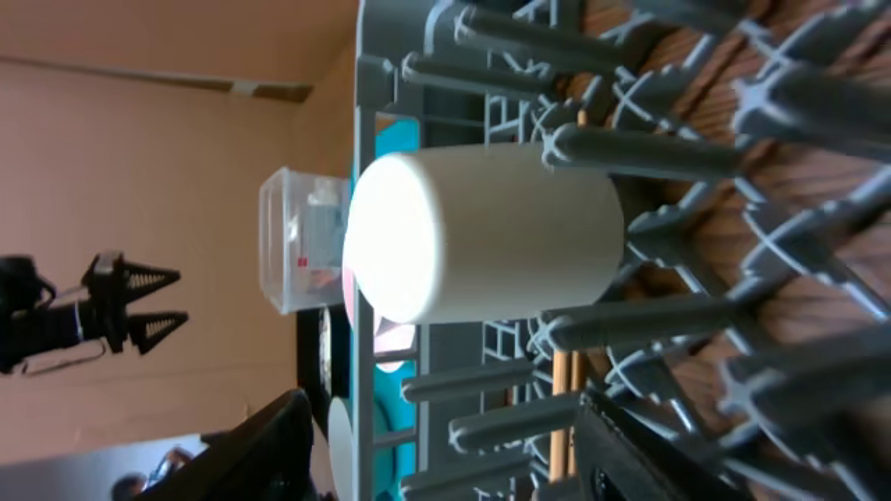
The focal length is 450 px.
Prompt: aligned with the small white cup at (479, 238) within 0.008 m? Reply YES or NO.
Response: NO.

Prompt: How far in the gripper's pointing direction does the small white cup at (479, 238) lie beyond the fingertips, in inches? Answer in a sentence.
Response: The forward distance from the fingertips along the tool axis to the small white cup at (479, 238) is 2.3 in.

